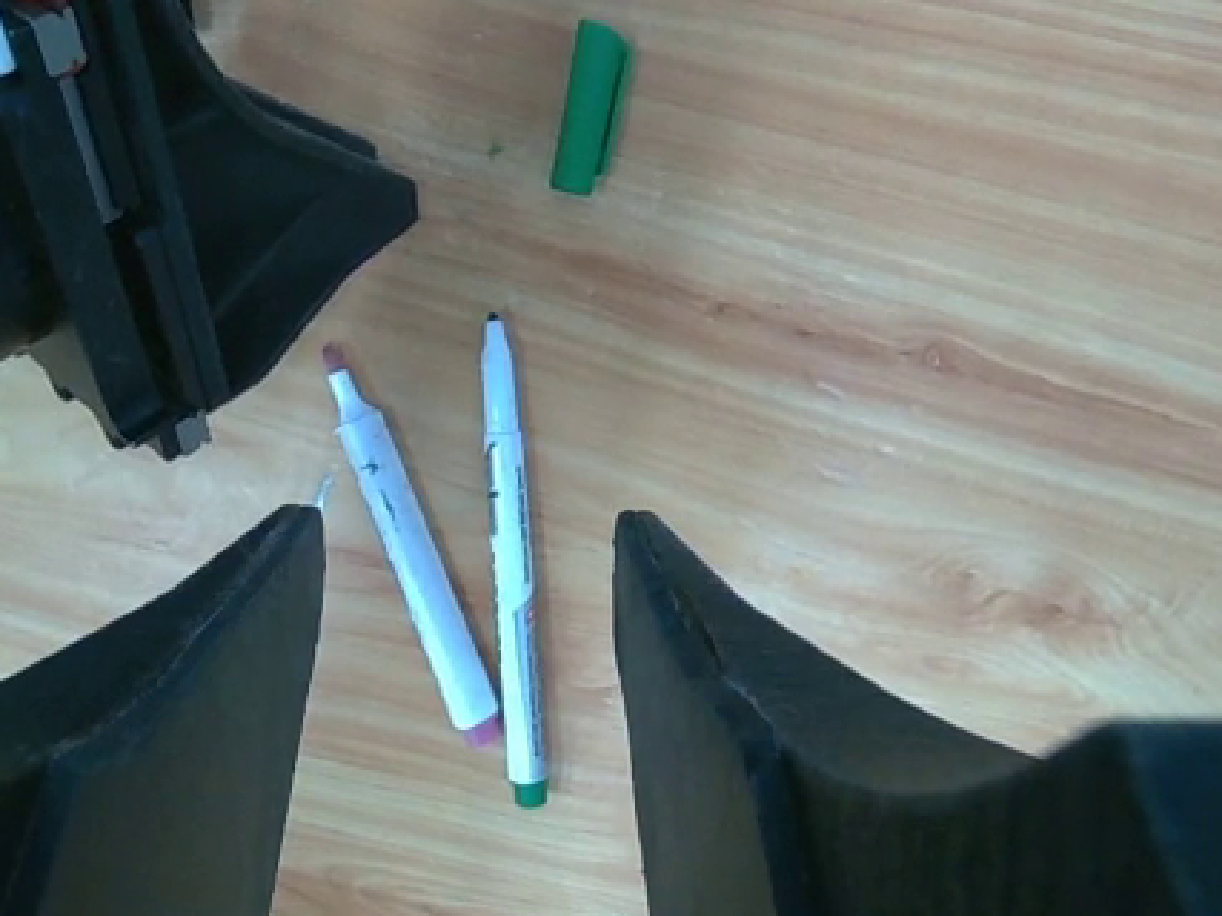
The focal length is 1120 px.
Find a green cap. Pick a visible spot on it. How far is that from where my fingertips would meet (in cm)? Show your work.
Where the fingertips would meet: at (464, 543), depth ≈ 14.9 cm
Green cap: at (599, 52), depth ≈ 27.4 cm
Forward = object depth − fingertip depth = 27.4 − 14.9 = 12.5 cm
Right of the fingertips ≈ 2.8 cm
Down from the fingertips ≈ -10.4 cm
Straight-line distance = √(forward² + right² + down²) = √(12.5² + 2.8² + (-10.4)²) = 16.5 cm
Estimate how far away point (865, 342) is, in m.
0.280
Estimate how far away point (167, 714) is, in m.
0.085
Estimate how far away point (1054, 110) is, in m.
0.270
